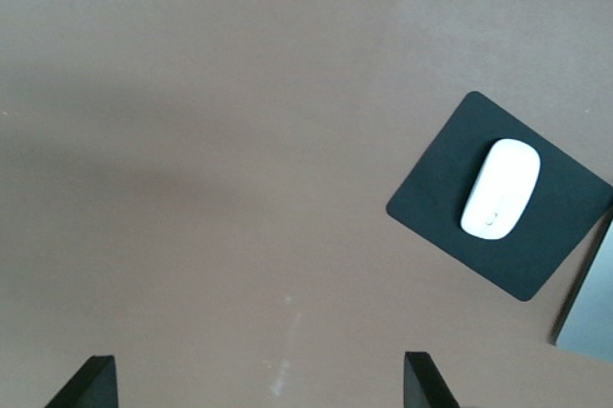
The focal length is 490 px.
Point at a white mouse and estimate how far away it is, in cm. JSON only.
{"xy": [503, 189], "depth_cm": 51.7}
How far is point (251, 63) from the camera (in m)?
0.51
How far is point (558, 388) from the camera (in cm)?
59.6
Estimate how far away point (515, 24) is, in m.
0.49
